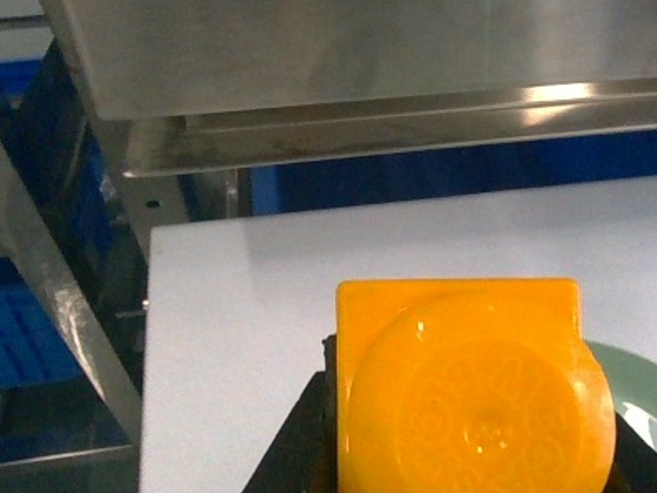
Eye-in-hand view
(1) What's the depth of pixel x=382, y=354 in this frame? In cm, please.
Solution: 7.4 cm
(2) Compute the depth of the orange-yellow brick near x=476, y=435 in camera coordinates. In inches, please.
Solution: 2.6 in
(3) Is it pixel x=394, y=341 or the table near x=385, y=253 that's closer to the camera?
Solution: pixel x=394, y=341
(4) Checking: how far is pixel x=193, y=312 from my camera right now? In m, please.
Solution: 0.365 m
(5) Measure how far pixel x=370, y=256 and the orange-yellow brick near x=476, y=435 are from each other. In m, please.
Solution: 0.318 m
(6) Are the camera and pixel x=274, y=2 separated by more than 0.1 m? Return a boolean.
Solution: true
